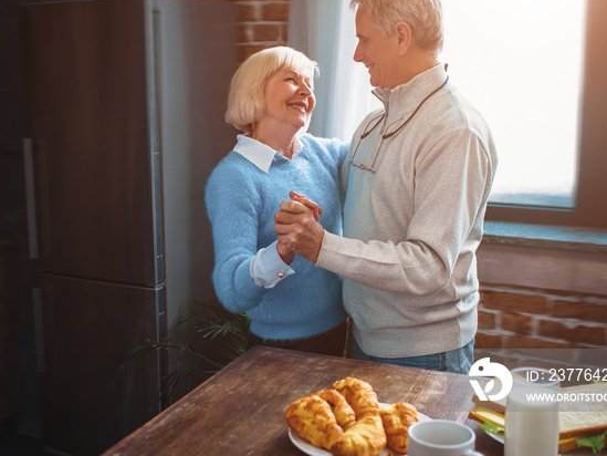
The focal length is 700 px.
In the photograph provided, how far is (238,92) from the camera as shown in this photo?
191 cm

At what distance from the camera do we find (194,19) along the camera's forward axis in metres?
2.45

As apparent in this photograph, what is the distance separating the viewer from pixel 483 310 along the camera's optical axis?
257 cm

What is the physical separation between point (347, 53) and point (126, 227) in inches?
39.5

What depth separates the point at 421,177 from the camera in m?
1.52

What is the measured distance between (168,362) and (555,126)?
164 centimetres

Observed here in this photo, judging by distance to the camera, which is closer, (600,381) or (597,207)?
(600,381)

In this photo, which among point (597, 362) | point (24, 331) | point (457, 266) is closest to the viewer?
point (457, 266)

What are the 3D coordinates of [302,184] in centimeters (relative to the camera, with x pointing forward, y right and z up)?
(186, 0, 12)

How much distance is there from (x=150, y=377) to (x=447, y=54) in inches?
63.8

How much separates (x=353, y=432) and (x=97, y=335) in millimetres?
1668

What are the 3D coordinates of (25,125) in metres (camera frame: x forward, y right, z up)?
(2.55, -1.02, 0.38)

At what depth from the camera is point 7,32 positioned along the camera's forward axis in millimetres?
2805

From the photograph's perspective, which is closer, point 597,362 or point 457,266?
point 457,266

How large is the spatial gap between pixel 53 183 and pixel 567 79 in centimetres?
190

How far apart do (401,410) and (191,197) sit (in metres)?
1.53

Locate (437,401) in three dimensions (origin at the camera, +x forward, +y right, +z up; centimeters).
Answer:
(131, 24, -32)

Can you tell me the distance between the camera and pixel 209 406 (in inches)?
50.7

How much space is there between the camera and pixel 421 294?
152 centimetres

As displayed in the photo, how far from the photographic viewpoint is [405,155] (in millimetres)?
1553

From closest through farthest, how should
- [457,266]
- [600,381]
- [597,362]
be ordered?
[600,381]
[457,266]
[597,362]

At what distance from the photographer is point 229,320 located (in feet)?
8.25
